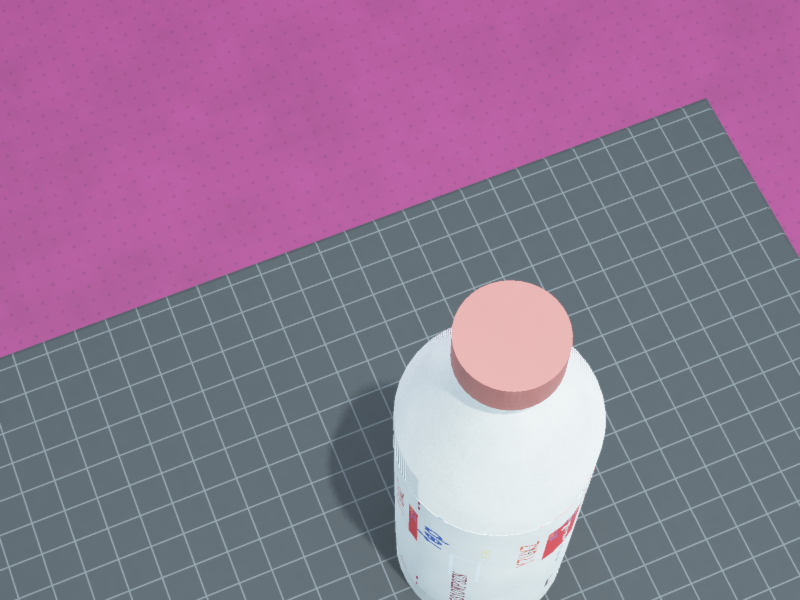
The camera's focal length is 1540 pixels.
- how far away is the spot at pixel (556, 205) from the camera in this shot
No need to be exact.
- 60 centimetres
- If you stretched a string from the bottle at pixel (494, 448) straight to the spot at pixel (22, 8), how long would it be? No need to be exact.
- 112 centimetres
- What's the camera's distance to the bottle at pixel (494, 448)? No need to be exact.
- 40 centimetres
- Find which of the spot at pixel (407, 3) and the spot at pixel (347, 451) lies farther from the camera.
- the spot at pixel (407, 3)
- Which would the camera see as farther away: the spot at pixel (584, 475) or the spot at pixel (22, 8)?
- the spot at pixel (22, 8)
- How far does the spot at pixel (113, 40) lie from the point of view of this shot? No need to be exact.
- 140 centimetres
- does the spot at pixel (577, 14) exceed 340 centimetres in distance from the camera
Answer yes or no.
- no
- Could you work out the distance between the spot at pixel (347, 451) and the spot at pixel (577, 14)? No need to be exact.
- 92 centimetres
